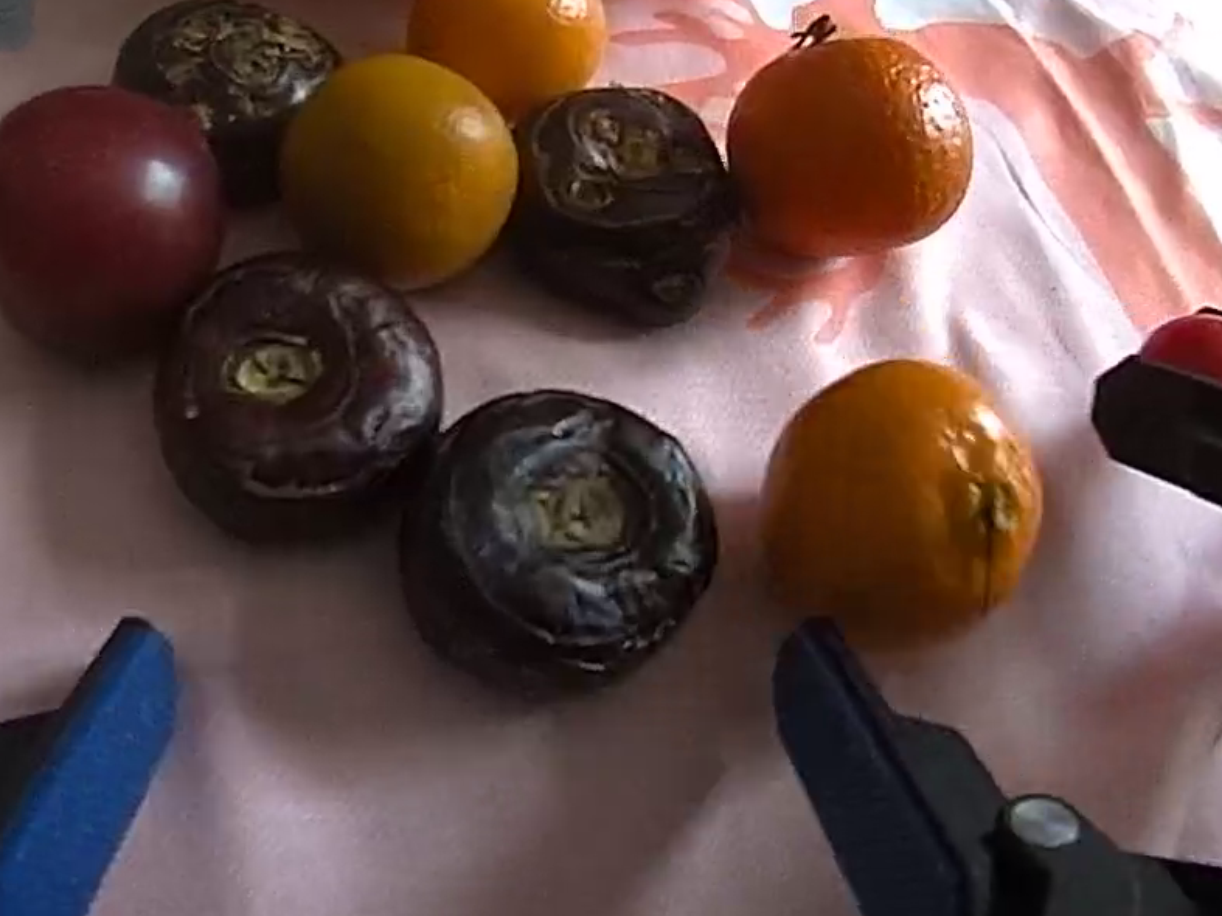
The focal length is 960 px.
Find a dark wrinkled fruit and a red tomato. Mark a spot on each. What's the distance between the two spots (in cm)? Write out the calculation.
Dark wrinkled fruit: pixel (559, 541), depth ≈ 11.5 cm
Red tomato: pixel (1219, 350), depth ≈ 12.5 cm
Difference across the image ≈ 11.8 cm
Depth difference = 12.5 - 11.5 = 1.0 cm
Total distance = √(difference across the image² + depth difference²) = √(11.8² + 1.0²) = 11.8 cm
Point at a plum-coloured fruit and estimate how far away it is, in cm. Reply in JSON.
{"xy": [97, 218], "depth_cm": 12.0}
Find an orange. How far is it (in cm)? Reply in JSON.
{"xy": [904, 497], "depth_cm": 11.0}
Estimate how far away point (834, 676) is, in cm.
10.0
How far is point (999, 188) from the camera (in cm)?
18.7
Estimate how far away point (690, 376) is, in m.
0.153
